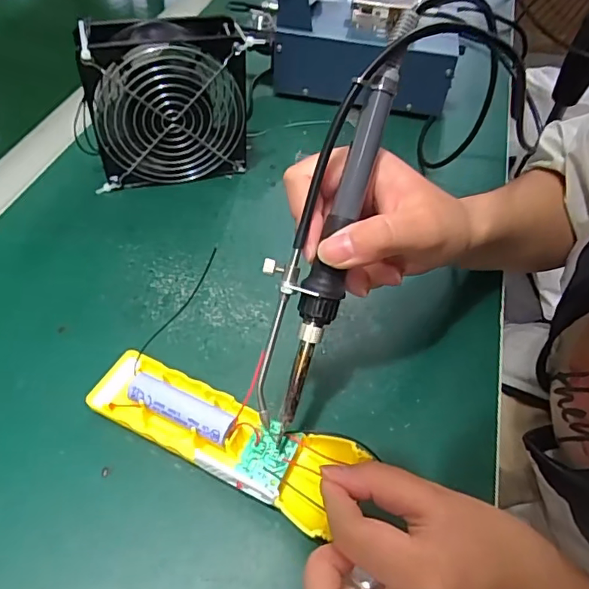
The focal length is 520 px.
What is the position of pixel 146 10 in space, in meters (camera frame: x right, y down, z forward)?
(-0.385, -0.737, 1.352)

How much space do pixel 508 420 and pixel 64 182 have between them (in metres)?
0.419

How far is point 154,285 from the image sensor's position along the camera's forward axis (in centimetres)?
38.2

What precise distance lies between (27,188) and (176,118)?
14.8 centimetres

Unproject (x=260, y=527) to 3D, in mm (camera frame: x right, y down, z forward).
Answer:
(-19, 128, 281)

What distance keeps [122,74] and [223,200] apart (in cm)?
12.3

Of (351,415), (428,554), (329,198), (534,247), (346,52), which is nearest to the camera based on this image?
(428,554)

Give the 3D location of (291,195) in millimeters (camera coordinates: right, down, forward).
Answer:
(-1, -48, 252)

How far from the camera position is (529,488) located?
36.2cm

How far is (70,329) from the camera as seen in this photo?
0.355 metres

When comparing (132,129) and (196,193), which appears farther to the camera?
(196,193)

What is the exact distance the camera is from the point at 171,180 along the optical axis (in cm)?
45.2

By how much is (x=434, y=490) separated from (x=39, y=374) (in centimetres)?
25.1

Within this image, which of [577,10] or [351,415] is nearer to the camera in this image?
[351,415]

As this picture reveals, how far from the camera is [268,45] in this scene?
1.714 ft

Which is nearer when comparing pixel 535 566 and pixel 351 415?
pixel 535 566

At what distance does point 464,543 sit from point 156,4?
1489 millimetres

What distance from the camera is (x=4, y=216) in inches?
16.32

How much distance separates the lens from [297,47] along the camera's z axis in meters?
0.506

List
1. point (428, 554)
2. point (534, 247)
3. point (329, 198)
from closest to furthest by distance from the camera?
point (428, 554) < point (329, 198) < point (534, 247)

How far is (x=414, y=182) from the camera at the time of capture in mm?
264

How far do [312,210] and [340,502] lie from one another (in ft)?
0.454

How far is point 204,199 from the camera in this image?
0.446 metres
